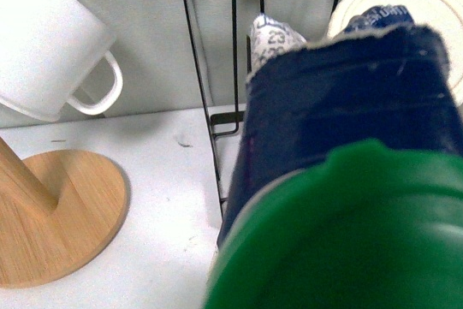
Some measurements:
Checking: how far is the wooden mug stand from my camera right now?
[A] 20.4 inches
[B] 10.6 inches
[B]
